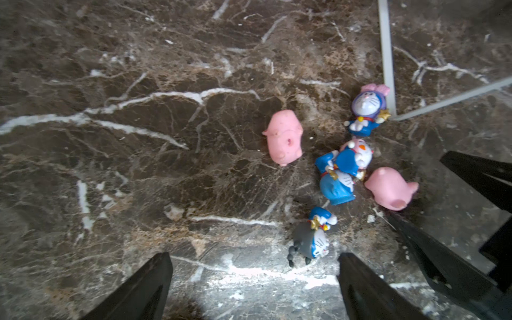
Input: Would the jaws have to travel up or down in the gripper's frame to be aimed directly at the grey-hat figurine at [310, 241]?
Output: Down.
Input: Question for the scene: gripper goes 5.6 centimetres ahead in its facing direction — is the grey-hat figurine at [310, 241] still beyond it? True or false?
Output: False.
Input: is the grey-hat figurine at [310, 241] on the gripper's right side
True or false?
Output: True.
